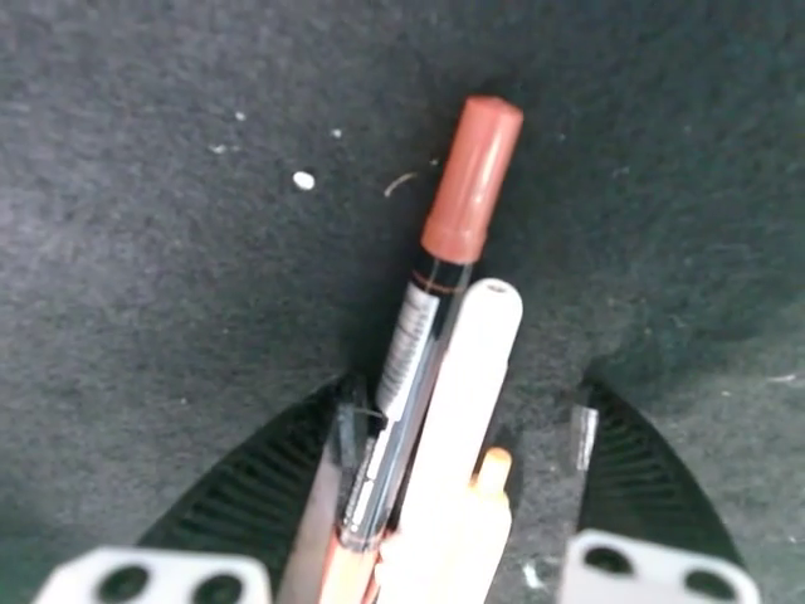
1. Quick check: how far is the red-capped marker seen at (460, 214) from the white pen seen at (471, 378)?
~36 millimetres
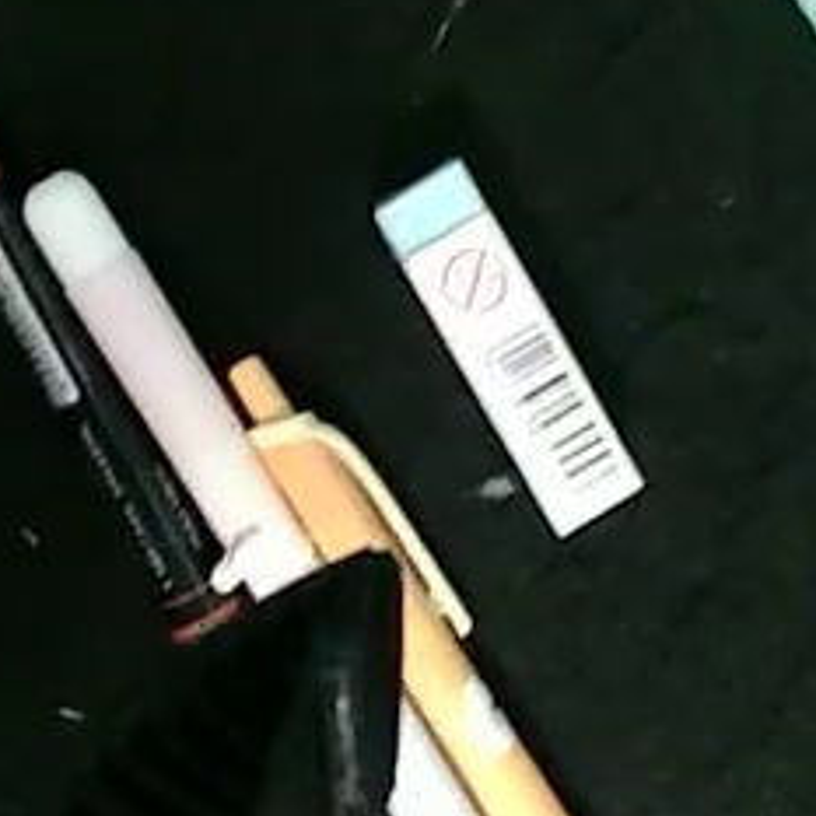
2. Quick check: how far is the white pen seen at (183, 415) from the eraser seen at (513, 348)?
~55 millimetres
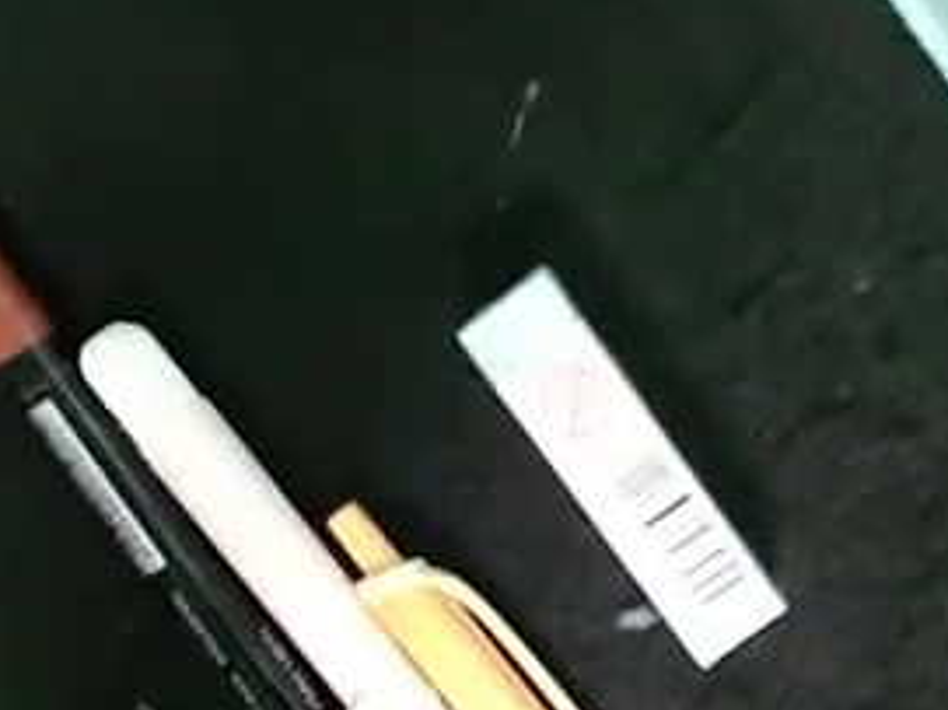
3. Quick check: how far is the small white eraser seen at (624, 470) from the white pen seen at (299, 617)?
~54 millimetres
